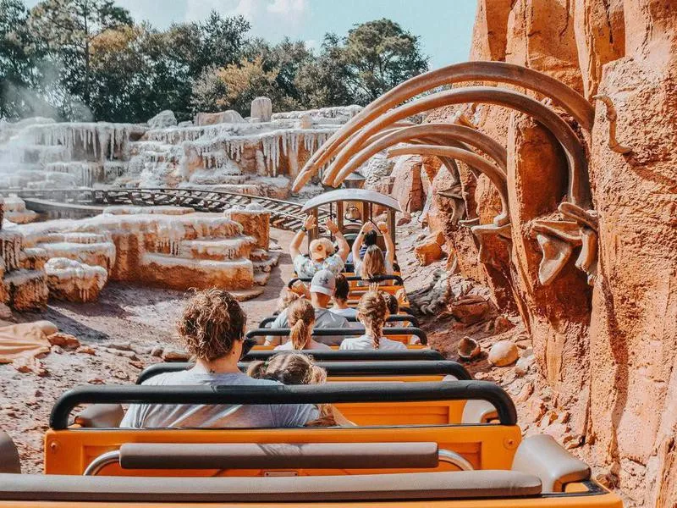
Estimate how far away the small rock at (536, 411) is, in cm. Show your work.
Edges: (535, 397), (535, 422)
Real size ≈ 22.1 cm
Apparent size = 422 − 397 = 25 px
Focal length ≈ 740 px
Distance from the camera = focal length × real size / apparent size = 740 × 22.1 / 25 = 654.2 cm
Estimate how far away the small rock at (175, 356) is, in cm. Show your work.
Edges: (161, 356), (189, 356)
Real size ≈ 38.8 cm
Apparent size = 189 − 161 = 28 px
Distance from the camera = focal length × real size / apparent size = 740 × 38.8 / 28 = 1025.4 cm
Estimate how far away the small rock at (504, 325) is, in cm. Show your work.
Edges: (493, 324), (514, 324)
Real size ≈ 26.1 cm
Apparent size = 514 − 493 = 21 px
Distance from the camera = focal length × real size / apparent size = 740 × 26.1 / 21 = 919.7 cm
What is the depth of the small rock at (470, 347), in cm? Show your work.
Edges: (466, 336), (466, 361)
Real size ≈ 30.1 cm
Apparent size = 361 − 336 = 25 px
Distance from the camera = focal length × real size / apparent size = 740 × 30.1 / 25 = 891.0 cm
